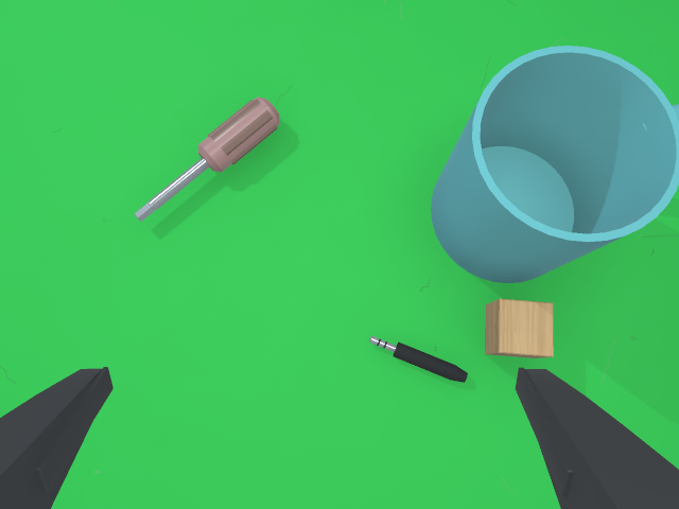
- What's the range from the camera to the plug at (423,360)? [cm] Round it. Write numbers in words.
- twenty-six centimetres
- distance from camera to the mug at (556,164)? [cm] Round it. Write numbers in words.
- twenty-eight centimetres
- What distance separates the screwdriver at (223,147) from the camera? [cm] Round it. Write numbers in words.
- twenty-seven centimetres
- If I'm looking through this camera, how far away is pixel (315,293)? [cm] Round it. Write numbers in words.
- twenty-seven centimetres
